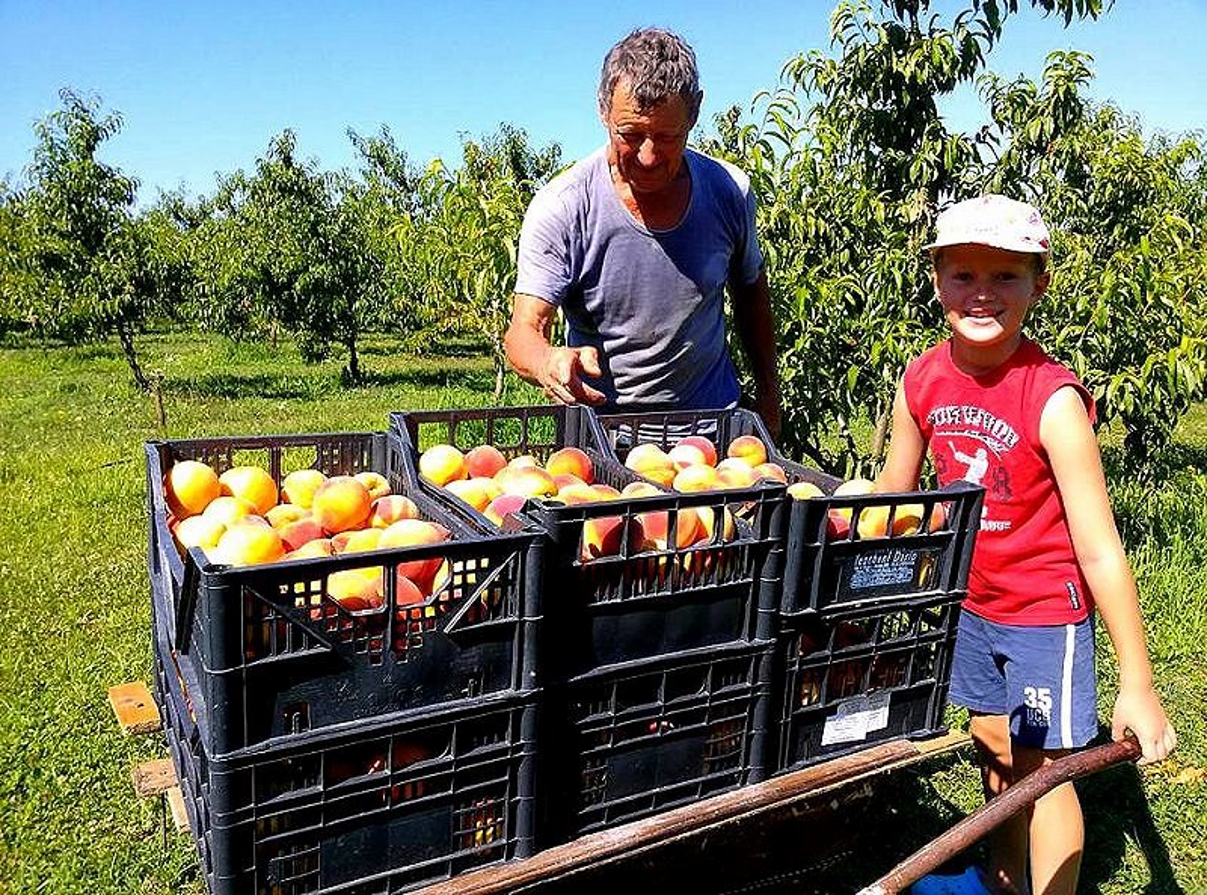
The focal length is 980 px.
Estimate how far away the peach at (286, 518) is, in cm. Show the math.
Edge pixels: (271, 526), (308, 509)
Physical size: about 8.7 cm
Size in pixels = sqrt((308 - 271)^2 + (526 - 509)^2) = 41 px
Depth = focal length * physical size / size in pixels = 980 * 8.7 / 41 = 208.0 cm
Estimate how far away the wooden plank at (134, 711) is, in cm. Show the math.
Edge pixels: (125, 683), (144, 733)
Physical size: about 14.6 cm
Size in pixels = sqrt((144 - 125)^2 + (733 - 683)^2) = 53 px
Depth = focal length * physical size / size in pixels = 980 * 14.6 / 53 = 270.0 cm
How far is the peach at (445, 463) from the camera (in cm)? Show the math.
Edge pixels: (418, 466), (466, 466)
Physical size: about 11.9 cm
Size in pixels = 466 - 418 = 48 px
Depth = focal length * physical size / size in pixels = 980 * 11.9 / 48 = 243.0 cm
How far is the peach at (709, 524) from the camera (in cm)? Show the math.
Edge pixels: (698, 520), (735, 520)
Physical size: about 6.7 cm
Size in pixels = 735 - 698 = 37 px
Depth = focal length * physical size / size in pixels = 980 * 6.7 / 37 = 177.5 cm
